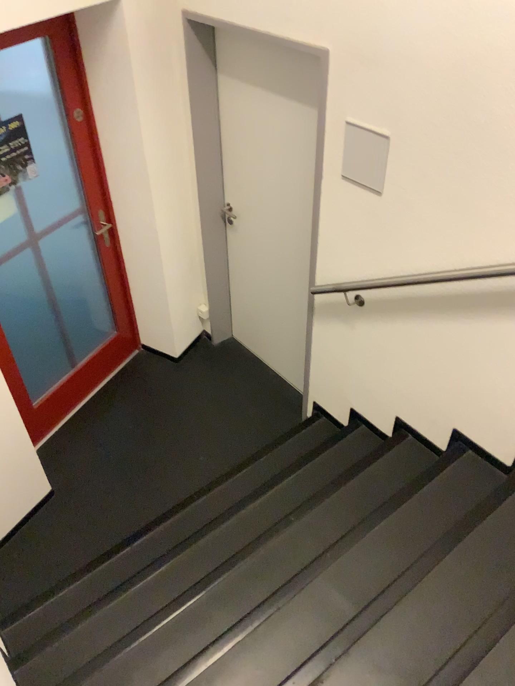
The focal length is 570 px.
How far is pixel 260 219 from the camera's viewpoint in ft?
10.3

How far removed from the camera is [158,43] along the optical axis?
8.61ft

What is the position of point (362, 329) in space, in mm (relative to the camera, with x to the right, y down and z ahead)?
(482, -28, 2594)

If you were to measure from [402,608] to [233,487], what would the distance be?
3.96 feet

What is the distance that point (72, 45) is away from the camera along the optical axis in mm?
2627

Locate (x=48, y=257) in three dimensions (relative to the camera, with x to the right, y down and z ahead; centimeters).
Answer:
(-110, -41, 300)

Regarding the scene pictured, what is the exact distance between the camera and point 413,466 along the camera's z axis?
8.12 feet

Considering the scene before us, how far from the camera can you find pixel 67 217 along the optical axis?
10.0ft

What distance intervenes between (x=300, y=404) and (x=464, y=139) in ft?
5.99

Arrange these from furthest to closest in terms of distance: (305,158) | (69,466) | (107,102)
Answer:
(69,466) > (107,102) > (305,158)

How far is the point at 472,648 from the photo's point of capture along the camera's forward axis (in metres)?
1.46

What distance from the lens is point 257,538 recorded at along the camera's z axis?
230cm

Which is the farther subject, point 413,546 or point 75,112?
point 75,112

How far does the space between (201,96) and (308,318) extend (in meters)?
1.25

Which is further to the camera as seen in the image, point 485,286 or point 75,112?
point 75,112

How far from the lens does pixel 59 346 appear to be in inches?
128

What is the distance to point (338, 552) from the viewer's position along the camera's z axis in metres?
2.02

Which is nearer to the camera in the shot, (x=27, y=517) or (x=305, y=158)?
(x=305, y=158)

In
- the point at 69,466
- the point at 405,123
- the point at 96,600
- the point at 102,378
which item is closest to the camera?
the point at 405,123

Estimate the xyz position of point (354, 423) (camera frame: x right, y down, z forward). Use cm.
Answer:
(50, 45, 294)

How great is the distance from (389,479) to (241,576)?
2.45 ft

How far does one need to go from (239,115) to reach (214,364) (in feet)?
5.26

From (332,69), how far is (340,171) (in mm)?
372
